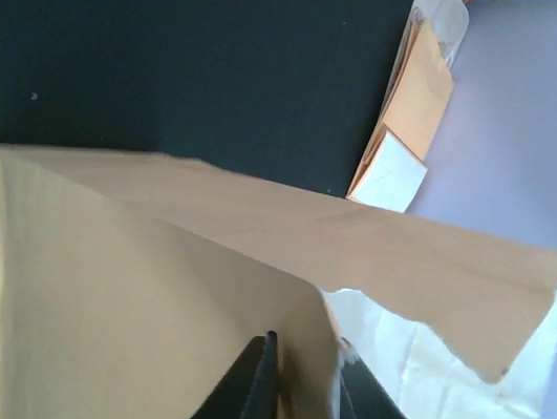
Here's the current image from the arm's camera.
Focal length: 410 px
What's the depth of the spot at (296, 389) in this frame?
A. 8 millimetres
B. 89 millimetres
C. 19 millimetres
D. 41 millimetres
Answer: B.
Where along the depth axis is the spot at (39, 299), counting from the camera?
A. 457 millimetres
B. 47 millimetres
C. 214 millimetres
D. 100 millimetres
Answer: C.
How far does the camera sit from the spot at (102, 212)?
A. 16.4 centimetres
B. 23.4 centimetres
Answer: A.
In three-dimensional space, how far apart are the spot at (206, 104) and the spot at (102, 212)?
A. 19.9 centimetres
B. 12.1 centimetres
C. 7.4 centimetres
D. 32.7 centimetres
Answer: A.
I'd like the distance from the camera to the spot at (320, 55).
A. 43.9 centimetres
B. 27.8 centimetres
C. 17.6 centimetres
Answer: A.
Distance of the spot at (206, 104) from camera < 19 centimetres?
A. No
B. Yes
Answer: A.
